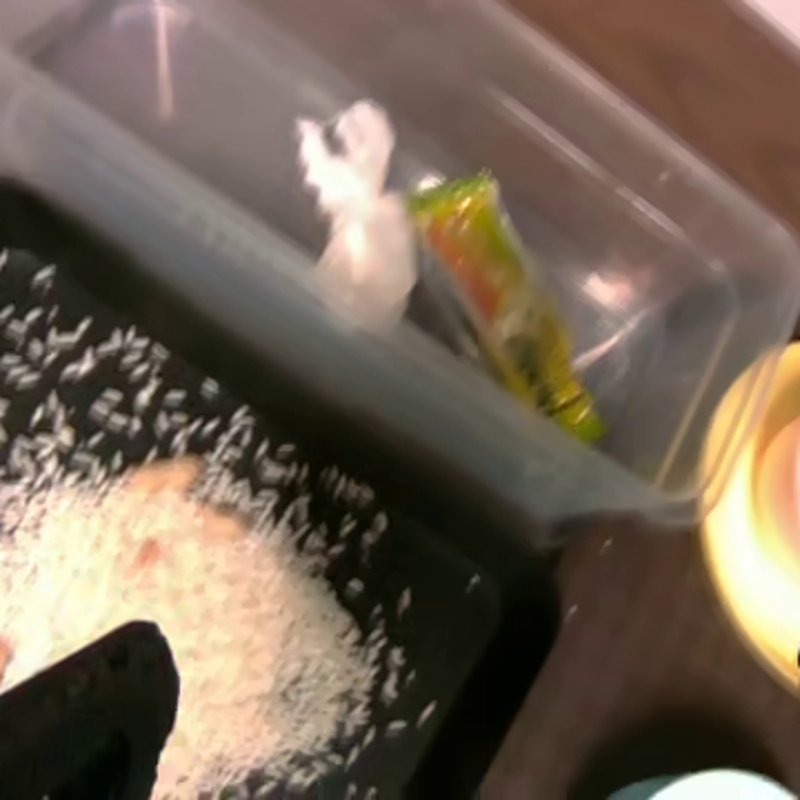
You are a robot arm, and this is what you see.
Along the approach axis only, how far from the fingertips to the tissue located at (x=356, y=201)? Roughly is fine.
23 cm ahead.

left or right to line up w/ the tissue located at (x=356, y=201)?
Left, as far as I can tell.

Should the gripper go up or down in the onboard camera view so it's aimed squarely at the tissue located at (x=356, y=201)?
Go up.

